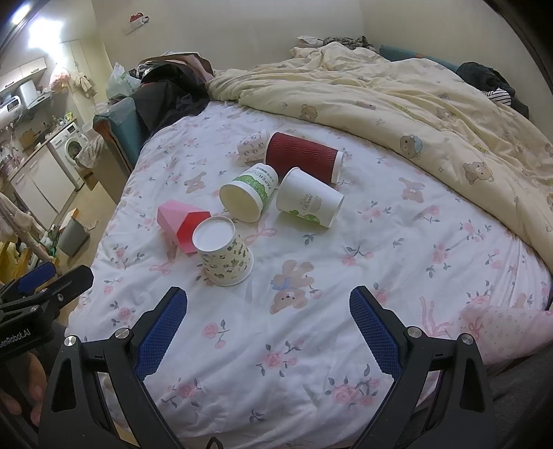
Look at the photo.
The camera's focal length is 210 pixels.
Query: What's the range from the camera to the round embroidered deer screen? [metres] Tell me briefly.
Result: I don't see the round embroidered deer screen anywhere in the frame.
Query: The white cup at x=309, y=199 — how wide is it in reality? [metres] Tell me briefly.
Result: Looks like 0.057 meters.
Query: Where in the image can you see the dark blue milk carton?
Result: This photo doesn't show any dark blue milk carton.
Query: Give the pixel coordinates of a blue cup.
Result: This photo doesn't show any blue cup.
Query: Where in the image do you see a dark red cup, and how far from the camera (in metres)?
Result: x=304, y=157, 0.331 meters
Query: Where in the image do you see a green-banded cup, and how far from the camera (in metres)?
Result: x=251, y=195, 0.284 meters
